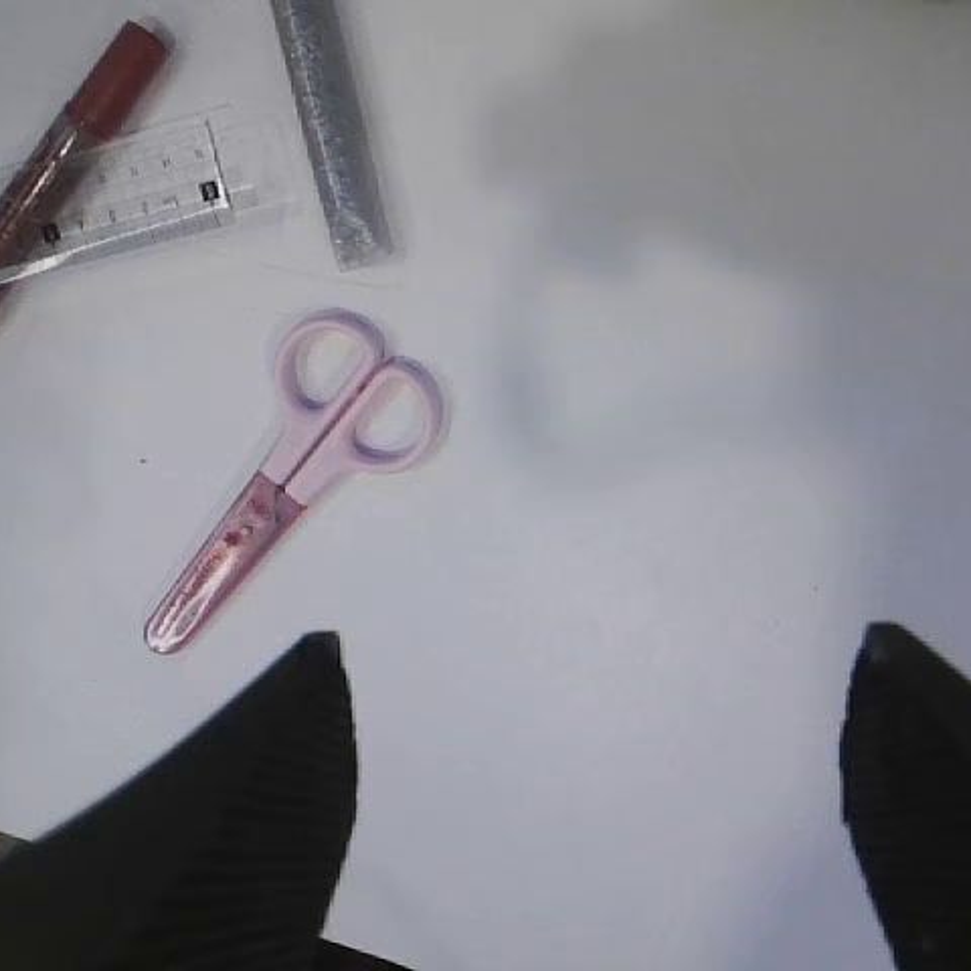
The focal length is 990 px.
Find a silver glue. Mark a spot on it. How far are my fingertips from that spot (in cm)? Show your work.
Where the fingertips would meet: at (593, 655), depth ≈ 12.1 cm
Silver glue: at (330, 132), depth ≈ 28.1 cm
Forward = object depth - fingertip depth = 28.1 - 12.1 = 16.0 cm
Right of the fingertips ≈ -7.6 cm
Down from the fingertips ≈ -11.4 cm
Total distance = √(forward² + right² + down²) = √(16.0² + (-7.6)² + (-11.4)²) = 21.1 cm
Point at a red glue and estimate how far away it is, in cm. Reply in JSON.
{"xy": [53, 164], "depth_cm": 28.8}
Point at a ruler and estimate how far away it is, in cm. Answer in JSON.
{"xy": [94, 203], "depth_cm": 28.8}
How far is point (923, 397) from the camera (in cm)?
28.5
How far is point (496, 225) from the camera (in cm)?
29.0
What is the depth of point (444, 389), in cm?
29.8
